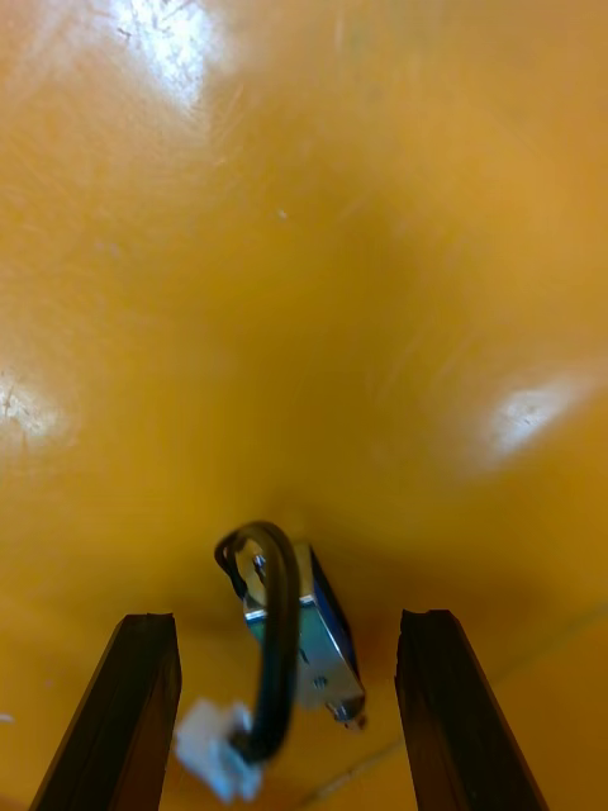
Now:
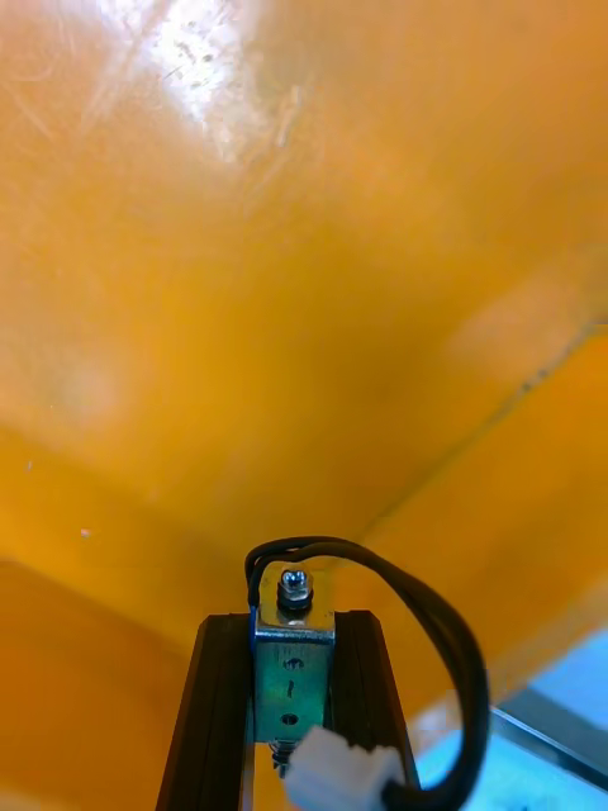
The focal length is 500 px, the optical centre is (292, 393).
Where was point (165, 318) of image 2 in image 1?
[148, 427]
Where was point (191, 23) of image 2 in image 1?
out of view
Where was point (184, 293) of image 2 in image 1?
[184, 389]
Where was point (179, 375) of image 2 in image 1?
[166, 514]
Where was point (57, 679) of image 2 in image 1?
out of view
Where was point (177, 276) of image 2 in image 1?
[175, 362]
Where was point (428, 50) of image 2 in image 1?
out of view
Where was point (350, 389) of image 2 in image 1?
[435, 543]
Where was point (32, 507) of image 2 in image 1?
out of view
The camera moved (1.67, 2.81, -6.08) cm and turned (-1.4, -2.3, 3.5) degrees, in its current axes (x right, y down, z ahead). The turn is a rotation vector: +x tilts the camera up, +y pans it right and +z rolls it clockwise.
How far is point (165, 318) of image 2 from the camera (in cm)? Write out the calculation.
Same point in image 1: (148, 427)
Lens distortion: small
Without the rotation = (148, 427) rotated by (1.4, 2.3, -3.5) degrees = (172, 422)
Shift in y = 422 - 318 = 104 px
Pixels from centre = 422 - 393 = 29 px
Depth = (focal length * move down - pixels from centre * move ahead) / shift = (500 * 2.81 - 29 * (-6.08)) / 104 = (1405 - (-176.32)) / 104 = 1581.32 / 104 = 15.2 cm
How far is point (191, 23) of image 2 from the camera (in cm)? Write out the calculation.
Same point in image 1: out of view, so can't triangulate
Depth by eye ~ 12.1 cm
